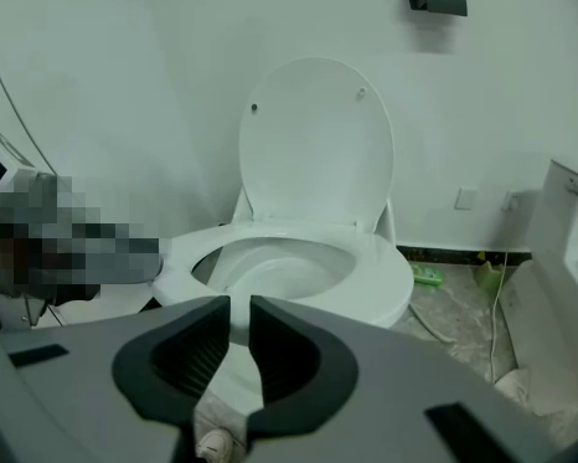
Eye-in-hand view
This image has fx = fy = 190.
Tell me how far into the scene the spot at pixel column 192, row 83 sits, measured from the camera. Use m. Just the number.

0.614

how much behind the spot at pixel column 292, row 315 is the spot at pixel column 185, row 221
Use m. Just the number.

0.796

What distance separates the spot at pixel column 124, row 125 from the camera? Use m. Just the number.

0.474

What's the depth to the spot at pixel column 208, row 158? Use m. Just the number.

0.853

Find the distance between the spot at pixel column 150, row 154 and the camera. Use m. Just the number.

0.619

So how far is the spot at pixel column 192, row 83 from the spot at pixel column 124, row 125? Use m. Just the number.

0.370

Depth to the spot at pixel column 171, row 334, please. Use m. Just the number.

0.060

